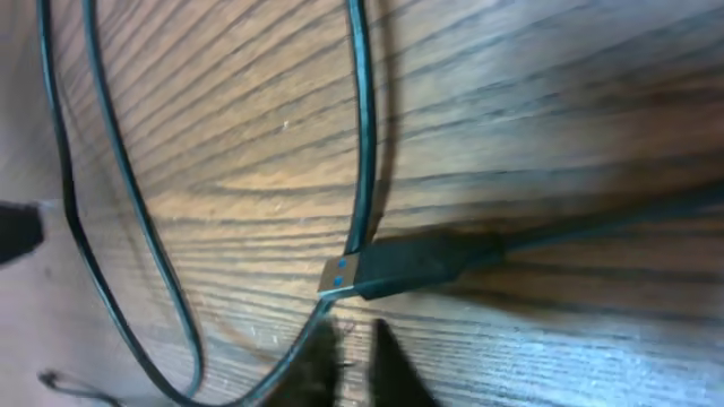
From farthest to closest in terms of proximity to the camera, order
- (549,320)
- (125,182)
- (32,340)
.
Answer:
1. (32,340)
2. (125,182)
3. (549,320)

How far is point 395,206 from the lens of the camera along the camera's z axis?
10.3 centimetres

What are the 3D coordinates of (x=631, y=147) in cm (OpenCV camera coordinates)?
(5.3, -1.1, 7.1)

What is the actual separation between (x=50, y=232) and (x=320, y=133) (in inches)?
9.98

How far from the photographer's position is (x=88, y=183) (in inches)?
7.93

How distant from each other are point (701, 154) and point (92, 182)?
0.25m

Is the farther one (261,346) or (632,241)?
(261,346)

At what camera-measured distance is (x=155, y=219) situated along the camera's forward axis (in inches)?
6.83

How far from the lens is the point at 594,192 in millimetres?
76

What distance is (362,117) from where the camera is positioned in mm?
98

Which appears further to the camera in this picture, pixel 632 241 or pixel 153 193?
pixel 153 193

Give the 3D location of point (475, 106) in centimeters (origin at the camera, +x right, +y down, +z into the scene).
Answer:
(2.7, -2.2, 8.4)

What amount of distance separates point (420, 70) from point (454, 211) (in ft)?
0.12

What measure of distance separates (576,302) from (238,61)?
11.8cm

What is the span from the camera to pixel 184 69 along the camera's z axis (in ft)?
0.44

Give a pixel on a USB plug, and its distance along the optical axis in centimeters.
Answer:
(396, 269), 8.9 centimeters

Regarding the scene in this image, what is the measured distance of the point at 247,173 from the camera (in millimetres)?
131

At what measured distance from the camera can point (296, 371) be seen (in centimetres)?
6.5
